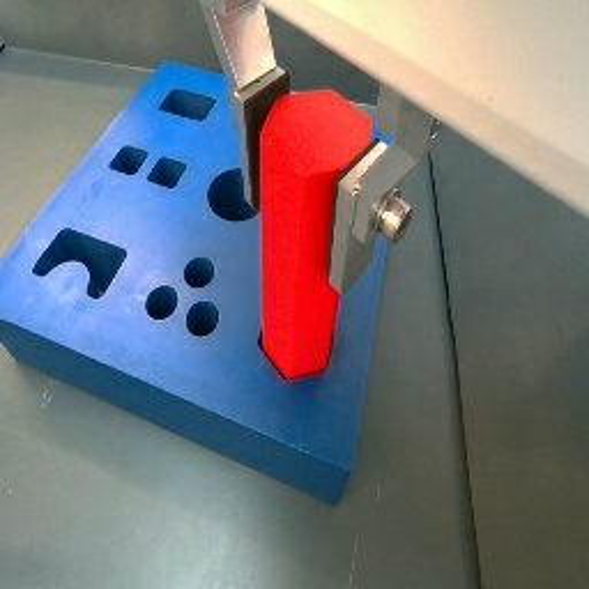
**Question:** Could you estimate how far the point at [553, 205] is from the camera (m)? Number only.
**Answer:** 0.236

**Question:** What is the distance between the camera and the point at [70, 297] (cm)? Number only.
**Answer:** 21.0

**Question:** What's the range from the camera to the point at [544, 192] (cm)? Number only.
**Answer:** 24.4

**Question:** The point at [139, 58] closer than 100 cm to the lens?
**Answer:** yes

